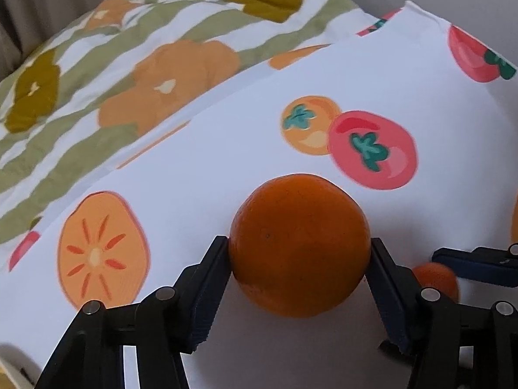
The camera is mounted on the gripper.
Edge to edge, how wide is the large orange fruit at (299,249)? 57 mm
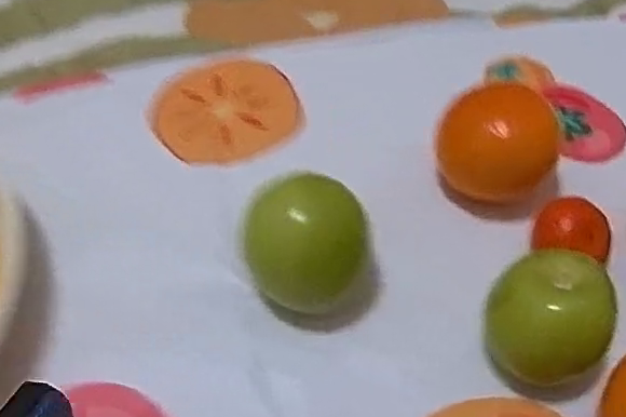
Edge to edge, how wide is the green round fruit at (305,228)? 49 mm
